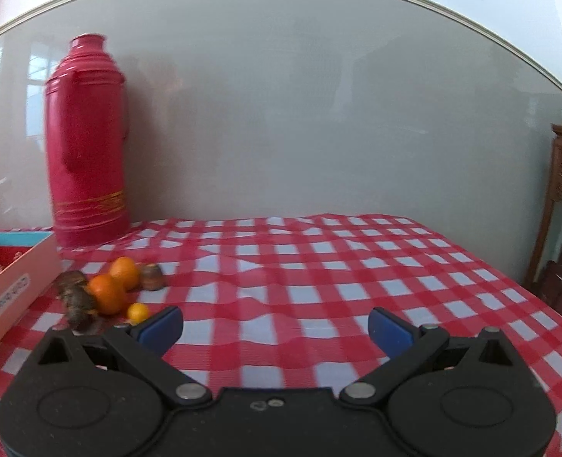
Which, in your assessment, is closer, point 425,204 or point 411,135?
point 411,135

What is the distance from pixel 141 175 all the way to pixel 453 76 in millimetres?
732

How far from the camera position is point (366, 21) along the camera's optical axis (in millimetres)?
469

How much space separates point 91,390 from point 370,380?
6.6 centimetres

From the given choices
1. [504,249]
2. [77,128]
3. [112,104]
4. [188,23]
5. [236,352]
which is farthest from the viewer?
[504,249]

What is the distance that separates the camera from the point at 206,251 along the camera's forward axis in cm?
36.9

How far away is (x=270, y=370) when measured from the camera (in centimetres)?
19.0

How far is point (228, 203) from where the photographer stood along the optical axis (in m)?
0.547

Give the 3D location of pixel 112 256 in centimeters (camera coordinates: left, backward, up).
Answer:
(23.6, -35.1, -3.8)

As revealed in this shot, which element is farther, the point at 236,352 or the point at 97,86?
the point at 97,86

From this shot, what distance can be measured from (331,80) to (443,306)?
17.66 inches

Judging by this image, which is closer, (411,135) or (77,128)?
(77,128)

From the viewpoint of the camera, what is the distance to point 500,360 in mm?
64

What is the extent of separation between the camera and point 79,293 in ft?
0.654

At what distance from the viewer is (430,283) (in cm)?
31.6

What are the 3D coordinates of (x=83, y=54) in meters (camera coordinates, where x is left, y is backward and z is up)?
(0.306, -0.306, 0.278)

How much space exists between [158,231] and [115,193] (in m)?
0.099

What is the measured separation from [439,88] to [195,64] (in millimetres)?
528

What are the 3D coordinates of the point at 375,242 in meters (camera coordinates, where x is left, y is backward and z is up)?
(-0.151, -0.441, -0.022)

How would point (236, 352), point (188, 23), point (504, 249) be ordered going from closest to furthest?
point (236, 352) → point (188, 23) → point (504, 249)

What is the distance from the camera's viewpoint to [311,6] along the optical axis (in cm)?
44.9

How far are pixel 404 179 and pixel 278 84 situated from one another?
1.090 ft

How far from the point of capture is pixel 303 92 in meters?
0.505
